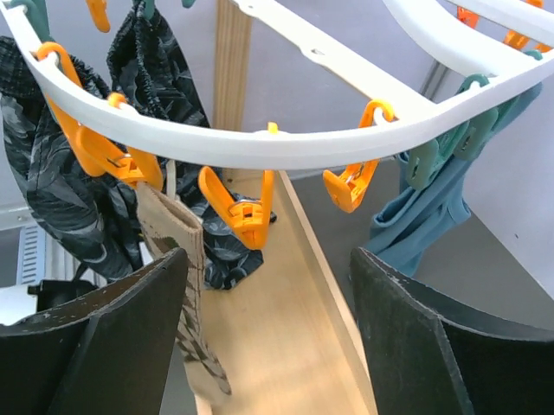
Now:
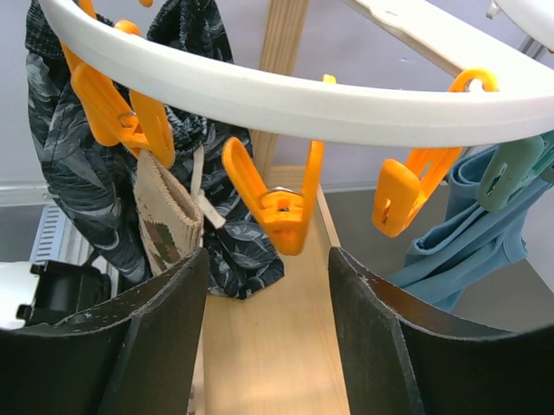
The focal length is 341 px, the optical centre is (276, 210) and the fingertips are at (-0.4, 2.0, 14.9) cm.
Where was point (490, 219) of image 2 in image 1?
[432, 190]
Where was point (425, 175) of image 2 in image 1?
[364, 168]
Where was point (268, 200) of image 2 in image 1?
[235, 209]
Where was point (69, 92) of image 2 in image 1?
[44, 126]
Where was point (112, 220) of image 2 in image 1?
[97, 234]
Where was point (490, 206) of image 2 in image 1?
[417, 186]
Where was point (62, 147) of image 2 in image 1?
[44, 176]
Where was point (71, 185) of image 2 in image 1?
[57, 209]
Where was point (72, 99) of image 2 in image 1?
[47, 132]
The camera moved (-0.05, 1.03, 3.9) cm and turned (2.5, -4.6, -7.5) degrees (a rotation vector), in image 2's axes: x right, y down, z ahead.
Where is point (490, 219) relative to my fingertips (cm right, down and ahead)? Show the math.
Same point in image 1: (432, 190)
Lens distortion: small, but the point shifts too little to triangulate reliably
Depth by eye ~ 31.9 cm
Right of the camera ~ 20.3 cm
Down from the camera ~ 0.8 cm
From the fingertips = (right, down, depth) - fingertips = (20.3, 0.8, 31.9) - (-0.4, 2.0, 14.9) = (20.7, -1.2, 17.0) cm
Is that point where the fingertips would close? no
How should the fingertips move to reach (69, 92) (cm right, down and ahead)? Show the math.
Same point in image 1: (44, 126)
Lens distortion: small
Without the rotation = (44, 126) rotated by (-2.5, 4.6, 7.5) degrees = (95, 119)
Parallax in y = 119 - 92 = 27 px
Pixels from centre = 119 - 210 = -91 px
Depth = (focal length * move down - pixels from centre * move ahead) / parallax = (341 * 1.03 - (-91) * 3.9) / 27 = (351.23 - (-354.9)) / 27 = 706.13 / 27 = 26.2 cm
Right of the camera ~ -16.2 cm
Down from the camera ~ -9.2 cm
From the fingertips = (right, down, depth) - fingertips = (-16.2, -9.2, 26.2) - (-0.4, 2.0, 14.9) = (-15.8, -11.2, 11.3) cm
Is that point where the fingertips would close? no
